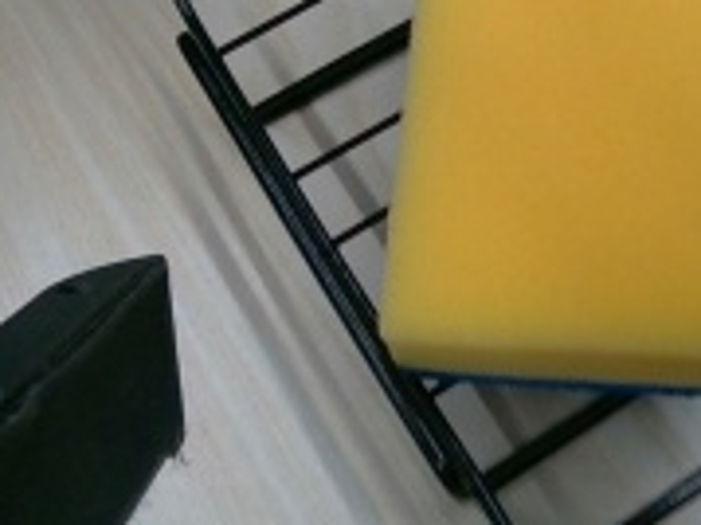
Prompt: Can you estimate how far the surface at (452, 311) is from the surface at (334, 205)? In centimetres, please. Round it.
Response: approx. 9 cm

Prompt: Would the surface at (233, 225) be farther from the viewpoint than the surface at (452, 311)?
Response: yes

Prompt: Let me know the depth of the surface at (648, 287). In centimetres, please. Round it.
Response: approx. 11 cm

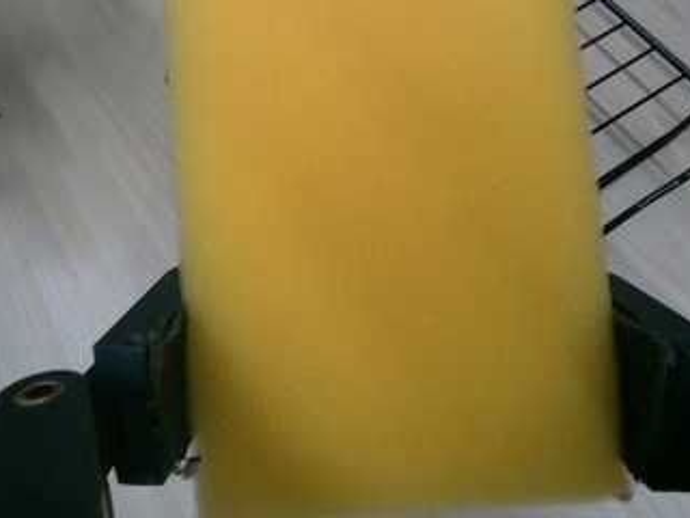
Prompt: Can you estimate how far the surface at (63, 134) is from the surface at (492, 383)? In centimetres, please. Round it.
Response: approx. 25 cm

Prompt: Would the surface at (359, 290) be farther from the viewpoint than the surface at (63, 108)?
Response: no

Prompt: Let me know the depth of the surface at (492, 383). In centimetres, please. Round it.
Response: approx. 7 cm

